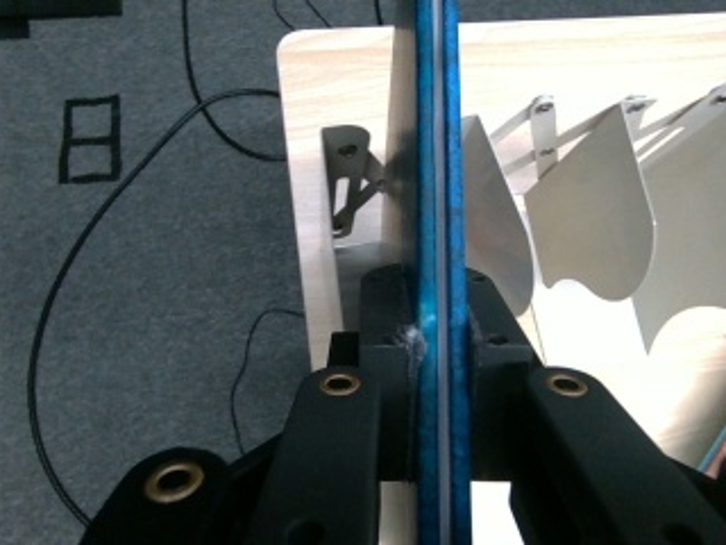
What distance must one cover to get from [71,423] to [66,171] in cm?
51.6

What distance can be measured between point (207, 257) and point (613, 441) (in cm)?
103.1

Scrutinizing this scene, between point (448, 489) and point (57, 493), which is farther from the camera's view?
point (57, 493)

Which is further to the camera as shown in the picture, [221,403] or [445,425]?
[221,403]

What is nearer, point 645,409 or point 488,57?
point 645,409

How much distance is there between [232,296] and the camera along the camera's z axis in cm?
101.1

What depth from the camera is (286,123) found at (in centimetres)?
40.5

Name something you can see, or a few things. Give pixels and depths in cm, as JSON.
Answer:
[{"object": "blue picture book", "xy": [434, 137], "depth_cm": 8.9}]

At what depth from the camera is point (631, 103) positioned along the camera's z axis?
260 millimetres

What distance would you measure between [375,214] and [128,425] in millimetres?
790

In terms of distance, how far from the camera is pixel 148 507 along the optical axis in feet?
0.176

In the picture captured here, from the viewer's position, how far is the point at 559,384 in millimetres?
72

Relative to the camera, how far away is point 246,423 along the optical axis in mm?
956

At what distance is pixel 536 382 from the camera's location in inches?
2.80

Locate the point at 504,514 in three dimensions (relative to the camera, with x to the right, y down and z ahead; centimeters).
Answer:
(10.0, 17.0, 34.1)

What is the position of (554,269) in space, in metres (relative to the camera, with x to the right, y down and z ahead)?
(0.138, -0.002, 0.350)

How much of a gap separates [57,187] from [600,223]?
3.577ft

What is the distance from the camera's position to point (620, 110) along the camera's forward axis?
0.257 metres
